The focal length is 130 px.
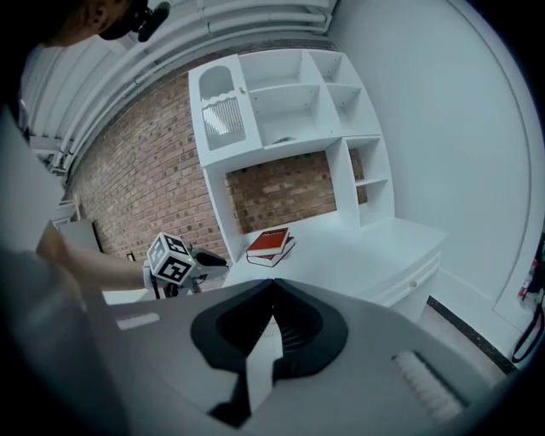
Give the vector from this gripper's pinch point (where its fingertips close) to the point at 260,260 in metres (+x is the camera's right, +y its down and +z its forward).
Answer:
(-0.061, 0.144, 0.446)

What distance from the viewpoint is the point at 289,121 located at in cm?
73.0

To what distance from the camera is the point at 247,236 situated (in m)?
0.852

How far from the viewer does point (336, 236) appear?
64.8 cm

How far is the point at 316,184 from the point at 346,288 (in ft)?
2.351

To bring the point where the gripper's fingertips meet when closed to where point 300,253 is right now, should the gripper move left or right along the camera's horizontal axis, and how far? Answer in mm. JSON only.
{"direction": "right", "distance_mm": 124}

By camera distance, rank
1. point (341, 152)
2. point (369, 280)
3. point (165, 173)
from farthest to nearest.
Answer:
point (165, 173), point (341, 152), point (369, 280)

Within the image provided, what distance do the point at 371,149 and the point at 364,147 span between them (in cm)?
6.1

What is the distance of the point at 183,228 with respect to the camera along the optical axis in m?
0.892

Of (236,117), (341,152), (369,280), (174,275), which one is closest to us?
(174,275)

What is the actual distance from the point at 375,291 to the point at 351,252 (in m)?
0.197

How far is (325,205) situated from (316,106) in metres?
0.665

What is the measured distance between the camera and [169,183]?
2.697 ft

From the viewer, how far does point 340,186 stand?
28.34 inches

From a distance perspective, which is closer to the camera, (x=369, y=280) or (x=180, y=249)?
(x=180, y=249)

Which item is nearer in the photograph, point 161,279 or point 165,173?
point 161,279

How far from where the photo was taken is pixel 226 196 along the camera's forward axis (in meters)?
0.755

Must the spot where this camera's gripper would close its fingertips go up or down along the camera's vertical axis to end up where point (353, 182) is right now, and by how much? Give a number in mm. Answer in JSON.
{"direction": "up", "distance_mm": 223}

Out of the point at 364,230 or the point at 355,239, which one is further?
the point at 364,230

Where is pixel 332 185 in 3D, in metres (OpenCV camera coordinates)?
(0.419, -0.225, 0.887)

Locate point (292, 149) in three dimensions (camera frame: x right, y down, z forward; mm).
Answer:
(90, -352, 635)

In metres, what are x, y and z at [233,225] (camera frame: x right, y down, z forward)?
(-0.251, 0.056, 0.754)

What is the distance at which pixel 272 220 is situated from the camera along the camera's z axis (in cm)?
91.5

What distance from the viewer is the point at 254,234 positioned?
0.852 m

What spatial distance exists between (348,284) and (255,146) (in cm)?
62.8

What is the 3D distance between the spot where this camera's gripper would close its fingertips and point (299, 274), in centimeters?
38.6

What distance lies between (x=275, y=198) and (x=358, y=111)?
2.649 ft
